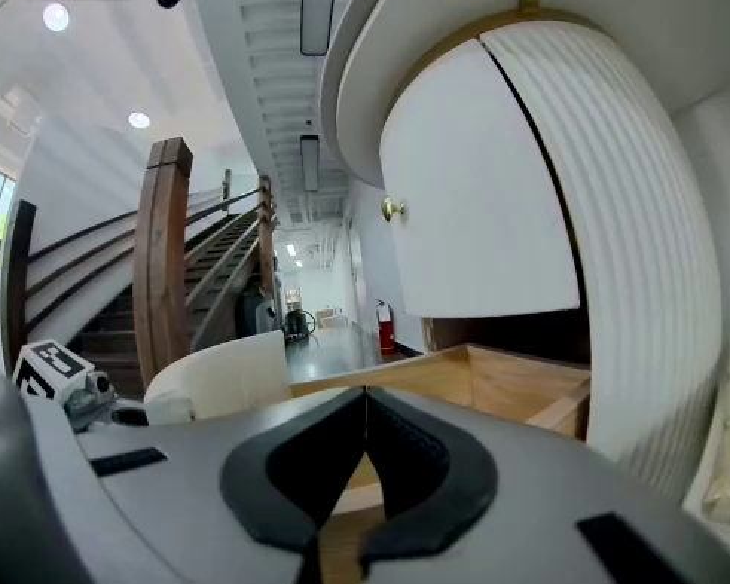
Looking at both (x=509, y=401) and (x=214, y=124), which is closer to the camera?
(x=509, y=401)

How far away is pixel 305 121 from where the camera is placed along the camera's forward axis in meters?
2.207

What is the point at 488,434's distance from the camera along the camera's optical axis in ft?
0.207

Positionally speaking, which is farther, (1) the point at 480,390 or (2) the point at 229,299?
(2) the point at 229,299

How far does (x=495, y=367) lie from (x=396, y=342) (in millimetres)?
1773

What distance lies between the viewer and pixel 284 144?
2.564 metres

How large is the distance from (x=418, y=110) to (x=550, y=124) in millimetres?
115

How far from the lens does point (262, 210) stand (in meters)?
2.780

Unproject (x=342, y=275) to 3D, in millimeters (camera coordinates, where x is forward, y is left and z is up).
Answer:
(3822, 382, 278)

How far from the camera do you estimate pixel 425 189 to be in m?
0.179

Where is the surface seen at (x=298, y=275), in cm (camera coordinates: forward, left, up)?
(377.3, 114.6, 27.5)

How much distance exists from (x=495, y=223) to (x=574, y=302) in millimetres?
70

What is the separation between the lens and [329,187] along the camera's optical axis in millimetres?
3497

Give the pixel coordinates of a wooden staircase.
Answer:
[196, 277]

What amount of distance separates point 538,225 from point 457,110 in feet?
0.358

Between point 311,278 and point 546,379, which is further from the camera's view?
point 311,278

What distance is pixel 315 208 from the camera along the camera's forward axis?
12.408 feet

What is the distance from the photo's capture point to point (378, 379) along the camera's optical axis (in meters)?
0.303
